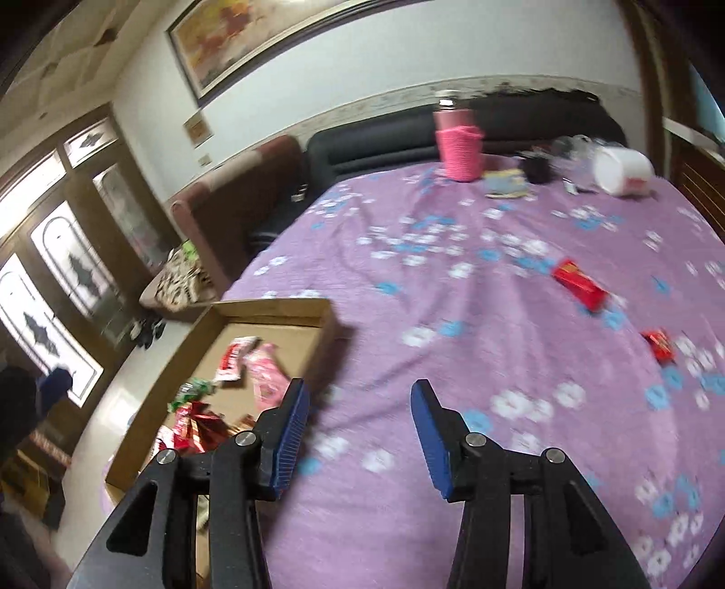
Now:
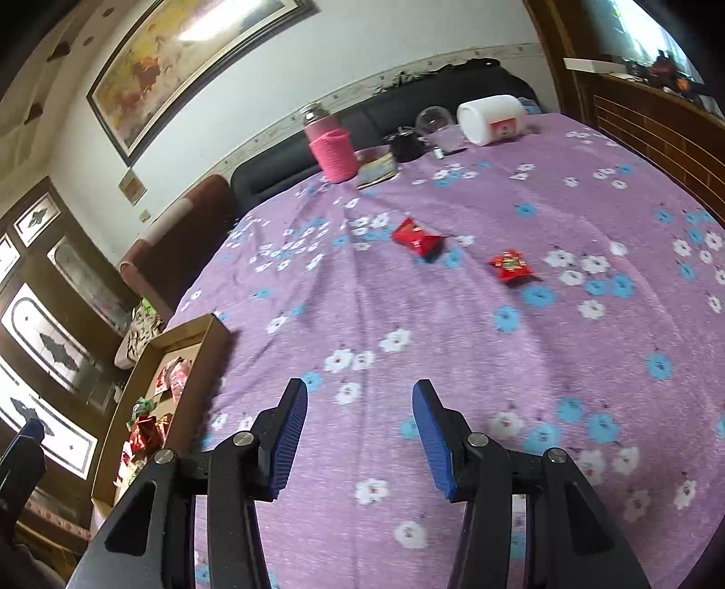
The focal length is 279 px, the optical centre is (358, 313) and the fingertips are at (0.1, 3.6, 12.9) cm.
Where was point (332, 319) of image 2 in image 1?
[497, 352]
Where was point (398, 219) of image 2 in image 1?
[555, 254]
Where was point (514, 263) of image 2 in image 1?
[663, 341]
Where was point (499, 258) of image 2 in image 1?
[653, 333]
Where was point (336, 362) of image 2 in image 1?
[508, 406]
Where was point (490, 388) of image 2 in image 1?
[641, 459]
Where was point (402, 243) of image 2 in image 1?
[564, 284]
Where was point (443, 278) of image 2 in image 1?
[606, 337]
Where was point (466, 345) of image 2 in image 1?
[628, 414]
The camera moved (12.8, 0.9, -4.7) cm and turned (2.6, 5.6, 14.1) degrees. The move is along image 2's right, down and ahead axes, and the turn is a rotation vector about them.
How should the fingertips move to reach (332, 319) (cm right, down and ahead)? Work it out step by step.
In image 1: (497, 352)
Lens distortion: too large to triangulate
Depth ≈ 27.0 cm
Right of the camera = (x - centre x) × depth / focal length = (332 - 358) × 27.0 / 279 = -2.5 cm
Down from the camera = (y - centre y) × depth / focal length = (319 - 313) × 27.0 / 279 = 0.6 cm
Offset = (right, down, depth) - fingertips = (-2.5, 0.6, 27.0) - (0.1, 3.6, 12.9) = (-2.6, -3.0, 14.1) cm
Between the fingers? no
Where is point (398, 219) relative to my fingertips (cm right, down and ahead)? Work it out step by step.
In image 1: (555, 254)
Lens distortion: too large to triangulate
Depth ≈ 32.4 cm
Right of the camera ≈ 4.8 cm
Down from the camera ≈ -11.3 cm
Offset = (right, down, depth) - fingertips = (4.8, -11.3, 32.4) - (0.1, 3.6, 12.9) = (4.7, -14.9, 19.5) cm
Between the fingers? no
